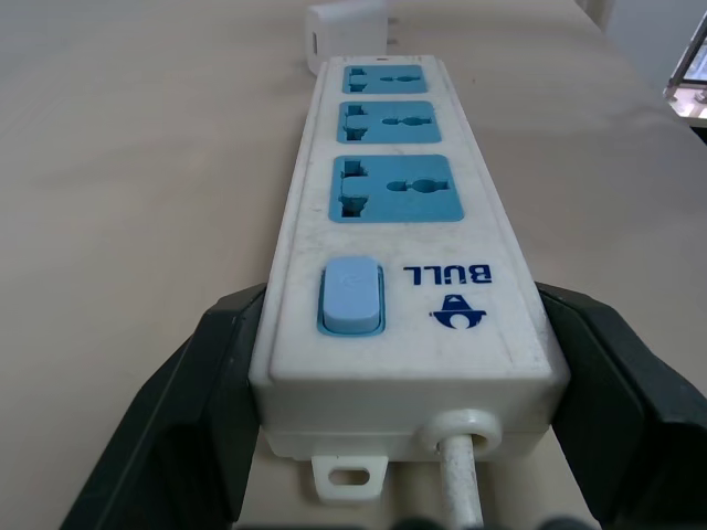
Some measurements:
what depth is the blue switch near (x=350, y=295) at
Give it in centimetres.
8.3
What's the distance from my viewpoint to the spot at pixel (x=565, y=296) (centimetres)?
8.3
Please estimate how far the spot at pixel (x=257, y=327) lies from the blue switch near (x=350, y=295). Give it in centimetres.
1.9
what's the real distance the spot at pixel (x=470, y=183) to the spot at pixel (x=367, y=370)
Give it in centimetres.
6.7
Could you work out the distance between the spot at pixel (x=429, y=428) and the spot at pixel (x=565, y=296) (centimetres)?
3.6
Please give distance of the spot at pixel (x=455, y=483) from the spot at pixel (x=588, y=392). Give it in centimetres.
2.7
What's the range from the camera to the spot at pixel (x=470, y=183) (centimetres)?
12.0
